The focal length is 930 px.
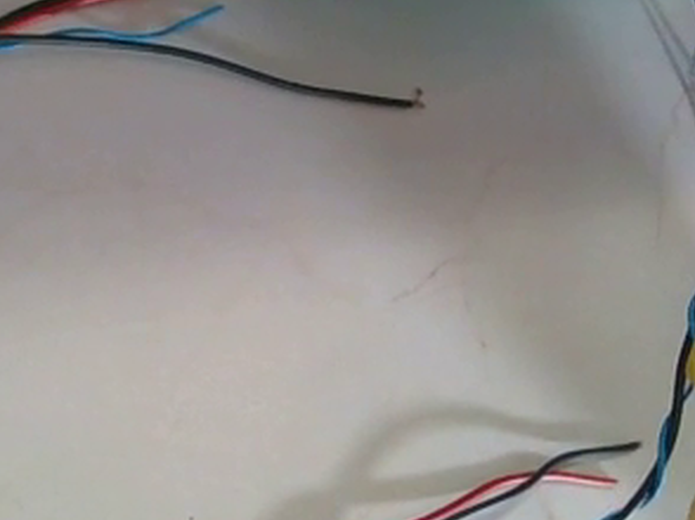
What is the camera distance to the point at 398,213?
368mm

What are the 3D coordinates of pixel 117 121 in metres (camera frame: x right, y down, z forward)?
(-0.079, -0.047, 0.312)

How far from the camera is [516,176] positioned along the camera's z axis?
0.409m

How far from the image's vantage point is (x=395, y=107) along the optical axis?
38.1cm

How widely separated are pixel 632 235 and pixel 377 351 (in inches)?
6.34

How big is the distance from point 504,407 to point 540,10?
0.643 ft

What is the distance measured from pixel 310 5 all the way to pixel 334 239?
0.098 metres

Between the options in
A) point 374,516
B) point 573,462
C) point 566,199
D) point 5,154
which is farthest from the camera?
point 566,199

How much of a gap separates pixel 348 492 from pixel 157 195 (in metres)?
0.121

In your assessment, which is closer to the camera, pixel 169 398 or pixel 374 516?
pixel 169 398

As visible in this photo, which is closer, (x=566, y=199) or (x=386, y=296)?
(x=386, y=296)

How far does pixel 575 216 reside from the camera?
0.423 m

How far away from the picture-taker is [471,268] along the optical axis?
38.1 cm

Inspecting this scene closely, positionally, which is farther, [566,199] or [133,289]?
[566,199]

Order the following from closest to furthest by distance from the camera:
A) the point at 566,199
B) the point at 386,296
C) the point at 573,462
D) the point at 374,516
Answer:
the point at 374,516
the point at 386,296
the point at 573,462
the point at 566,199

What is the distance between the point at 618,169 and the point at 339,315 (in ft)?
0.593

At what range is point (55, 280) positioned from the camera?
0.288 meters

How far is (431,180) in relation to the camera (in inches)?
15.04

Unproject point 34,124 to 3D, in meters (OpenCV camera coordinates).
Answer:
(-0.102, -0.044, 0.296)

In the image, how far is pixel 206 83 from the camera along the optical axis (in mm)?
335

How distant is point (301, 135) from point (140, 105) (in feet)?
0.210

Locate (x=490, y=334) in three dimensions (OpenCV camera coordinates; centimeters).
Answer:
(5.7, 2.9, 37.8)

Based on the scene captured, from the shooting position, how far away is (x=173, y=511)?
0.291 m
